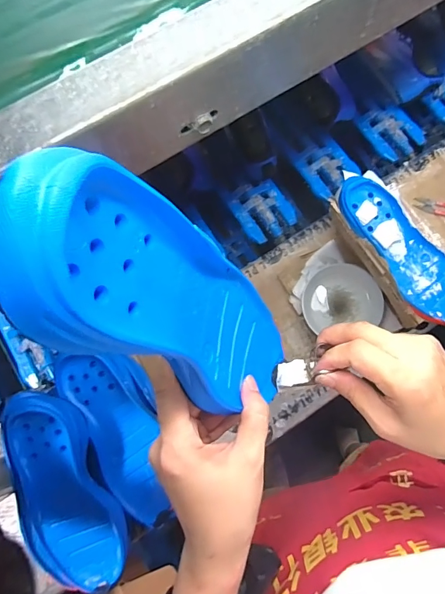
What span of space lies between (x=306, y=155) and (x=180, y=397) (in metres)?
0.56

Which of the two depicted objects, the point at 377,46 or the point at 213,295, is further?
the point at 377,46

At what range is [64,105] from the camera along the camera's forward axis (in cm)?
26.5

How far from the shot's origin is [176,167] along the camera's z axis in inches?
23.69

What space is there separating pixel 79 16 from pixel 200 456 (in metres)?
0.30

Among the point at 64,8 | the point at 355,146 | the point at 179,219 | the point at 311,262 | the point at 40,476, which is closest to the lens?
the point at 179,219

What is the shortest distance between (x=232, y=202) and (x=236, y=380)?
46.1 cm

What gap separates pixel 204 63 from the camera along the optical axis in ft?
0.86

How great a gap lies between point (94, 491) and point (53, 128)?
427 millimetres

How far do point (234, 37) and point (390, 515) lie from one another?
0.41 metres

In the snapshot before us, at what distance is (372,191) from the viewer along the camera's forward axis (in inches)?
21.43

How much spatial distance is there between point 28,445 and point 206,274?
1.256 ft

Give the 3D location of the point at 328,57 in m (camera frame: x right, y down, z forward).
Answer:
(0.094, -0.207, 0.326)

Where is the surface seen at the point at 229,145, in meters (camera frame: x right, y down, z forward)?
(0.017, -0.247, 0.640)

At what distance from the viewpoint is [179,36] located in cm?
26.5

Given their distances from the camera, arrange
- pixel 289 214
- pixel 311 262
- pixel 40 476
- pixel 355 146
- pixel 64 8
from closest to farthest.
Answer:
pixel 64 8 < pixel 40 476 < pixel 311 262 < pixel 289 214 < pixel 355 146

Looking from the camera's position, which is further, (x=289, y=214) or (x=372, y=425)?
(x=289, y=214)

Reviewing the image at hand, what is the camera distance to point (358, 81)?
0.70 m

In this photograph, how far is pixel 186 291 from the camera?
0.23 metres

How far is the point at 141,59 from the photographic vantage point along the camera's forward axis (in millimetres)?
266

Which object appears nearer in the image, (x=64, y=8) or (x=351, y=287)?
(x=64, y=8)

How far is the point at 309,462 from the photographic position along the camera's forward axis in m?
1.16

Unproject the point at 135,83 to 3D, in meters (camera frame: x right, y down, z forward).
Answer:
(-0.053, -0.139, 0.264)
